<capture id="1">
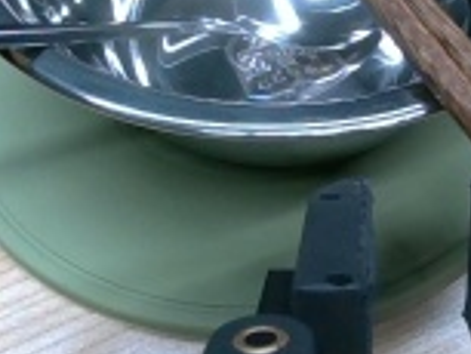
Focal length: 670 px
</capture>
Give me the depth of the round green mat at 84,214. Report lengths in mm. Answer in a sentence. The round green mat at 84,214 is at a depth of 163 mm.
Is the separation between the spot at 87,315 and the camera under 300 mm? Yes.
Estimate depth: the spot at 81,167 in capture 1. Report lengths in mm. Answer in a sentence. The camera is separated from the spot at 81,167 in capture 1 by 171 mm.
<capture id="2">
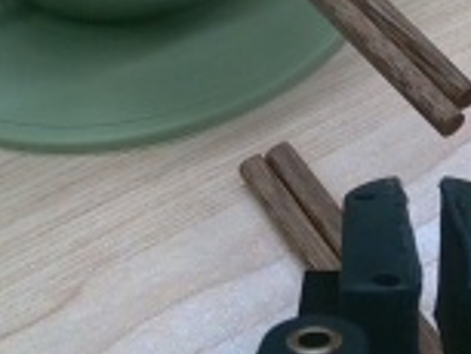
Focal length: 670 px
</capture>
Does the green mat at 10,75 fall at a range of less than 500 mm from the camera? Yes.
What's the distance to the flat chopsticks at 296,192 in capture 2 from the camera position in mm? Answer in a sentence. Measured from the camera, the flat chopsticks at 296,192 in capture 2 is 155 mm away.
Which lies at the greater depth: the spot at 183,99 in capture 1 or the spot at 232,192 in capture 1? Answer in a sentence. For the spot at 183,99 in capture 1 versus the spot at 232,192 in capture 1, the deeper object is the spot at 232,192 in capture 1.
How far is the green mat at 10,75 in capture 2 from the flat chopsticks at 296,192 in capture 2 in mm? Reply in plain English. Straight-line distance, the green mat at 10,75 in capture 2 to the flat chopsticks at 296,192 in capture 2: 92 mm.
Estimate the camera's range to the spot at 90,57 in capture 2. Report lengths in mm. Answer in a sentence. The camera sees the spot at 90,57 in capture 2 at a depth of 198 mm.
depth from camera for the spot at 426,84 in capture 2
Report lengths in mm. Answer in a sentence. From where the picture was taken, the spot at 426,84 in capture 2 is about 107 mm away.
